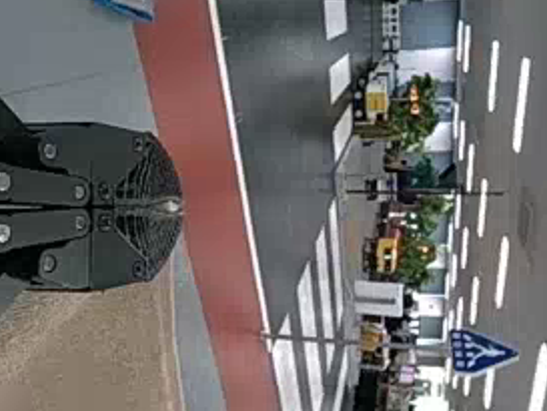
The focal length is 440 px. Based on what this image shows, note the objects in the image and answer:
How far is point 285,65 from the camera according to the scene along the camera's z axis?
431.4 cm

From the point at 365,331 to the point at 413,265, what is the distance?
2511 millimetres

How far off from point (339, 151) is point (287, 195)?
10.423 ft

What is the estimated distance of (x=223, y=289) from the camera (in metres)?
2.99

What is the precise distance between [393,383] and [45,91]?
9807 millimetres

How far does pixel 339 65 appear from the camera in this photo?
23.596 feet

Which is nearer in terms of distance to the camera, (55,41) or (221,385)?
(55,41)

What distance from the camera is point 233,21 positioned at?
121.64 inches

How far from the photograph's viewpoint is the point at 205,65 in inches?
106.78

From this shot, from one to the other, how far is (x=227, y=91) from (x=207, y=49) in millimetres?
345

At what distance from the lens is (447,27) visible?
12.88 m

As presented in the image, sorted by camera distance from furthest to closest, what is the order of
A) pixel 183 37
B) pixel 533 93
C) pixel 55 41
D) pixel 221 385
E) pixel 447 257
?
1. pixel 447 257
2. pixel 533 93
3. pixel 221 385
4. pixel 183 37
5. pixel 55 41

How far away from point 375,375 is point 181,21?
29.134 ft

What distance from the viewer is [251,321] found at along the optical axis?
348.0cm

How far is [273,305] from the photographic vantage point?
4024 millimetres

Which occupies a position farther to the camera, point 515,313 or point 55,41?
point 515,313

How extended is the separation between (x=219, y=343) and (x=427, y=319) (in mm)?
10636

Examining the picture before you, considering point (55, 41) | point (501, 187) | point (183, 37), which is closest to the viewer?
point (55, 41)

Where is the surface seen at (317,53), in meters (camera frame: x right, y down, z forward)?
(0.590, -2.001, 5.666)

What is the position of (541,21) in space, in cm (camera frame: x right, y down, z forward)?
(314.9, -217.5, 472.4)

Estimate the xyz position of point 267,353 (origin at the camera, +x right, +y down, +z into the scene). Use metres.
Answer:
(-0.042, 1.317, 3.879)

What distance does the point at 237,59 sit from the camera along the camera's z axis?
10.412 feet

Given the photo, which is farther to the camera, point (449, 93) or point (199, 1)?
point (449, 93)
